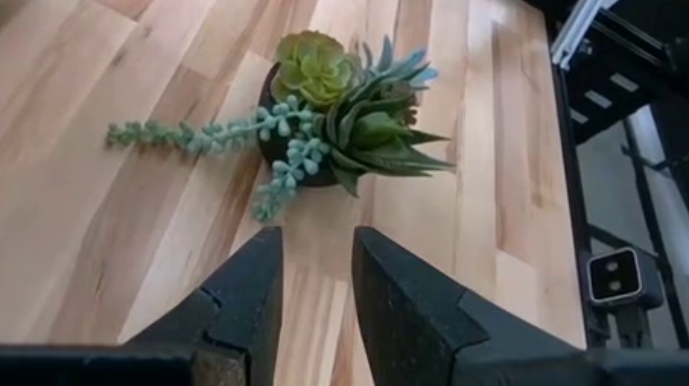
Q1. Is the plant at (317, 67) less wide than 10 centimeters?
A1. yes

Q2. With the plant as the fixed target, is the small potted succulent moved down or up in the image?
A2. up

